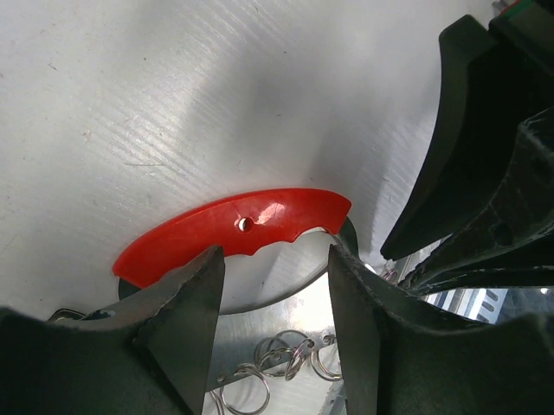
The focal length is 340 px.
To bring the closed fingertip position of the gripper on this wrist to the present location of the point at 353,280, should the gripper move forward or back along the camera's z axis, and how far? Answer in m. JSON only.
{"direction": "back", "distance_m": 0.048}

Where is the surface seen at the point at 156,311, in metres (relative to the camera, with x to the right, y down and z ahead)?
(-0.027, 0.023, 0.076)

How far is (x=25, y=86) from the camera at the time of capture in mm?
127

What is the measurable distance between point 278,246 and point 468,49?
0.377 ft

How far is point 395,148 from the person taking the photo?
0.21 m

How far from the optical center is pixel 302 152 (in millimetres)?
179

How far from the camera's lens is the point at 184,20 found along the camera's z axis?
0.15 metres

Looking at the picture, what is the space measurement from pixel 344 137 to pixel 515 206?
0.334 ft

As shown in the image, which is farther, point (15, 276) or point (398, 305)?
point (15, 276)

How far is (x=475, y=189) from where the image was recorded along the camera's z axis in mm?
149

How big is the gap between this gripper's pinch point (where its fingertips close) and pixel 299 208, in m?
0.03

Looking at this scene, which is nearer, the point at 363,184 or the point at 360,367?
the point at 360,367

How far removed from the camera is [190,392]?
91mm

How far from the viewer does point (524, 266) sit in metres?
0.14

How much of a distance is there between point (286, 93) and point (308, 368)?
0.15m

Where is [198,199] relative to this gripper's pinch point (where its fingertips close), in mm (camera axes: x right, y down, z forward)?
(-36, -23, 7)

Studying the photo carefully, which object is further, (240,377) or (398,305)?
(240,377)

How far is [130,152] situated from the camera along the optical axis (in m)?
0.14

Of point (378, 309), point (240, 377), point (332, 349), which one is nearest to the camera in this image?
point (378, 309)

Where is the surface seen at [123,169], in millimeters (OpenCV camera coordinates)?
(-65, -18, 143)

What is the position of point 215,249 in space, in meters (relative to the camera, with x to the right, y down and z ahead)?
(-0.025, 0.015, 0.136)

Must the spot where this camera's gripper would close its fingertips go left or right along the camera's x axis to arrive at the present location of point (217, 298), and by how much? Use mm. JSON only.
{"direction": "left", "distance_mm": 23}

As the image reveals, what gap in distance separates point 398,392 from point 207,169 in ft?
0.40

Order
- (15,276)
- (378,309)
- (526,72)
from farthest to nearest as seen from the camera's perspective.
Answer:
(15,276), (526,72), (378,309)

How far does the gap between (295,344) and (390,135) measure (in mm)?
133

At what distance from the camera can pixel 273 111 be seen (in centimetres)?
17.1

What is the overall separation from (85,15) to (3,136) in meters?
0.06
